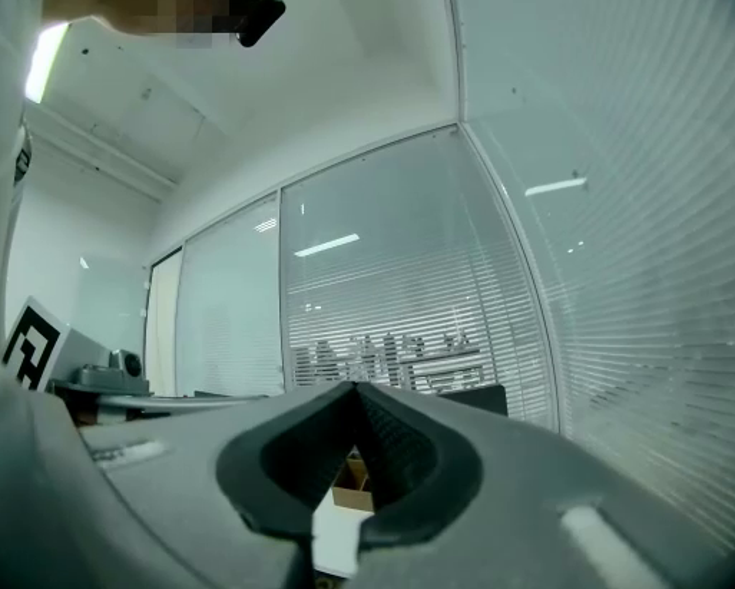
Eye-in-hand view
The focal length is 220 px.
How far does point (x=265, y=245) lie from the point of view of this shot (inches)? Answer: approximately 48.3 inches
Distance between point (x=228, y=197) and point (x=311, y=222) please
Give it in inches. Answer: approximately 36.9 inches
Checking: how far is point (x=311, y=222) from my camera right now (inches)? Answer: approximately 44.1 inches
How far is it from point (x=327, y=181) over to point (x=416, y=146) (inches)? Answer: approximately 20.8 inches
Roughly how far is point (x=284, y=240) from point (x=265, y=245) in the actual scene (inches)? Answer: approximately 6.2 inches
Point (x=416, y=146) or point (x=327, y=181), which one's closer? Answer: point (x=416, y=146)
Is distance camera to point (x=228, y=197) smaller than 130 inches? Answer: yes
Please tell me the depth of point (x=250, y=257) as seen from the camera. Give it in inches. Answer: approximately 49.6 inches
